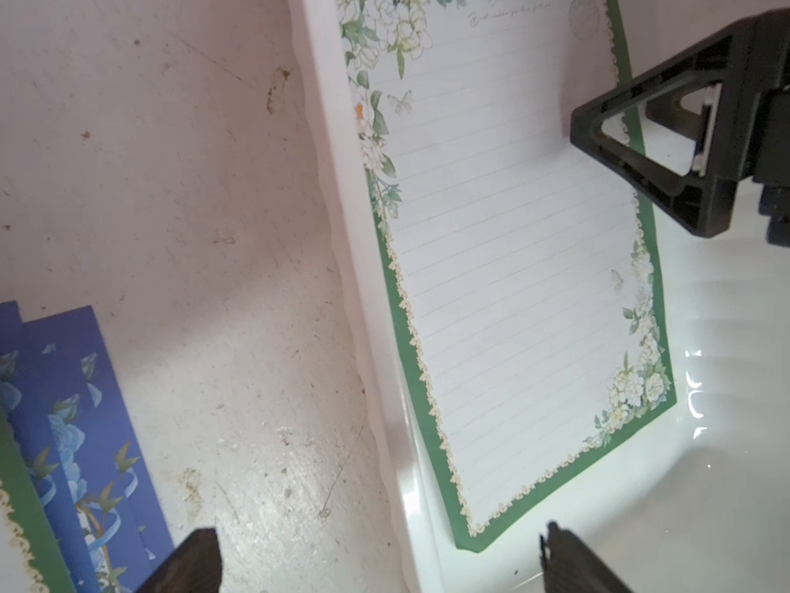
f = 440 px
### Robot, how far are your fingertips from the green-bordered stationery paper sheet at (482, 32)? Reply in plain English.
Measured at the fingertips, my distance to the green-bordered stationery paper sheet at (482, 32) is 0.200m.

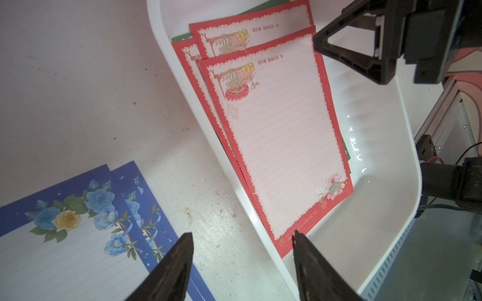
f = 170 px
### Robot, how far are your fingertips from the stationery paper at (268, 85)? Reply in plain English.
Measured at the fingertips, my distance to the stationery paper at (268, 85) is 0.180m.

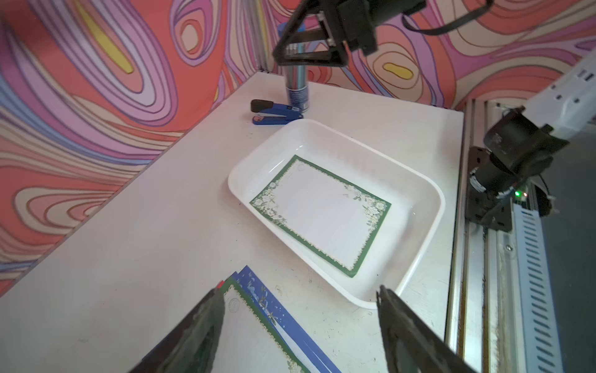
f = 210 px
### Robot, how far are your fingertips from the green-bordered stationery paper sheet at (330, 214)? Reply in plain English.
Measured at the fingertips, my distance to the green-bordered stationery paper sheet at (330, 214) is 0.330m.

